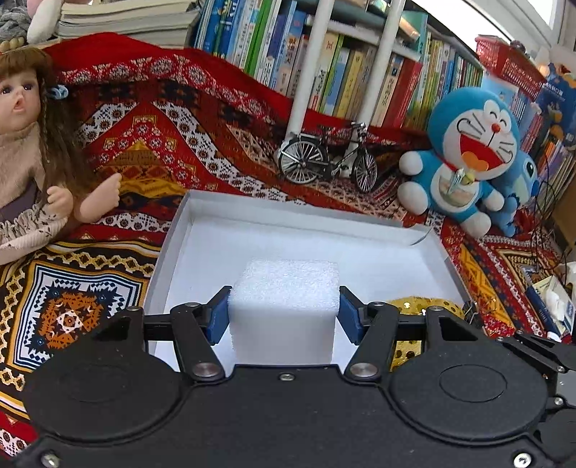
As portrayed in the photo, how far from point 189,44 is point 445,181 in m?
0.42

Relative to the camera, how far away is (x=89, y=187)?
0.613 feet

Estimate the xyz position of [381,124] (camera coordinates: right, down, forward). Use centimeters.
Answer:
(16.1, -17.4, 41.0)

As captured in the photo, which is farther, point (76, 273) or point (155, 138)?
point (155, 138)

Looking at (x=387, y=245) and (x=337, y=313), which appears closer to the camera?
(x=337, y=313)

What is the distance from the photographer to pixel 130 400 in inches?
1.68

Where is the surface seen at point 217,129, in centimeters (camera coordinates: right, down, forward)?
(-9.5, -13.7, 35.1)

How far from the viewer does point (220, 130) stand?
1.160 ft

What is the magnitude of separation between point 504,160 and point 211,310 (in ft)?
1.47

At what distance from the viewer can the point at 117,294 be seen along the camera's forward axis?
18.4 centimetres

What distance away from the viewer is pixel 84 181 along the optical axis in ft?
0.61

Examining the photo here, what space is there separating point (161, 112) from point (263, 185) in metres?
0.17

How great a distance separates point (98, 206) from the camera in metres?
0.18

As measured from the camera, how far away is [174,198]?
29.7 centimetres

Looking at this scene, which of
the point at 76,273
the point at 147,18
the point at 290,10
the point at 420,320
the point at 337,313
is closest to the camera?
the point at 420,320

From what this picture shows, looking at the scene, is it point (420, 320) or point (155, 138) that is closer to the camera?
point (420, 320)

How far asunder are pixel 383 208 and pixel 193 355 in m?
0.38

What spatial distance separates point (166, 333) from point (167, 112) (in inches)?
11.99

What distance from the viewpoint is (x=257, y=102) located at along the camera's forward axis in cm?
35.1

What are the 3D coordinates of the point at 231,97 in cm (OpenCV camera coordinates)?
(-7.3, -17.4, 32.4)

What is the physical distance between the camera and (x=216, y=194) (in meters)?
0.27

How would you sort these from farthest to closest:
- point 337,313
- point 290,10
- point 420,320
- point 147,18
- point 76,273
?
point 290,10, point 147,18, point 76,273, point 337,313, point 420,320

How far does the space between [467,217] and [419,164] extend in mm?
135
